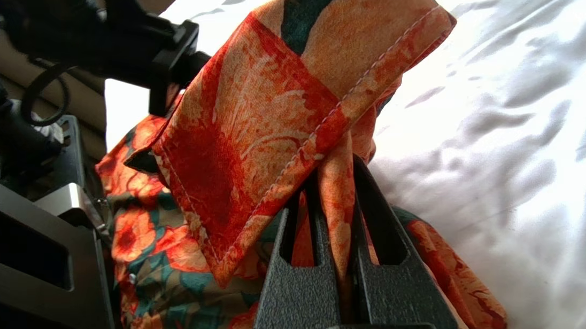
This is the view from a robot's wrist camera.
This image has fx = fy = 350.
Between pixel [4, 139] and pixel [31, 221], what's the distance in cm? 27.4 centimetres
What's the distance to pixel [496, 177] from the camera position in cm? 27.4 centimetres
Tell me how far into the scene pixel [130, 197] sits, measured from the camera. Give it in cm. 48.1 centimetres
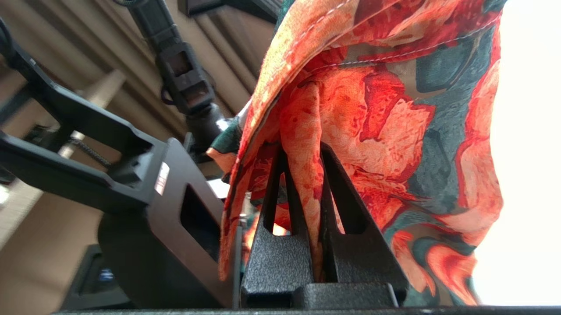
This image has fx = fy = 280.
Between pixel [64, 233] and pixel [19, 262], what's the distance in cm? 18.3 centimetres
What's the distance to pixel [64, 233] from the camera position in cm? 126.8 centimetres
Tell me how far into the scene pixel [180, 47] sits, measured from the camera. Give it in cm. 54.2 centimetres
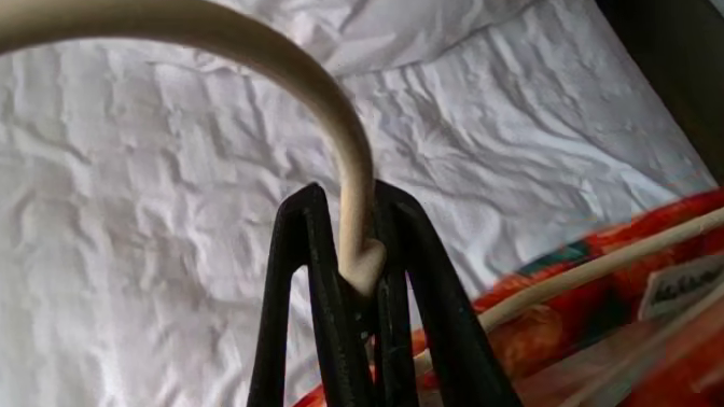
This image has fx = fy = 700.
Between pixel [431, 169] and pixel [221, 326], what's the distance in cm? 34.9 centimetres
What's the distance to pixel [551, 47] from the camera position in cm? 111.3 centimetres
Tell me how far into the scene pixel [350, 14] sits, measured from the camera. Give it in cm. 95.7 centimetres
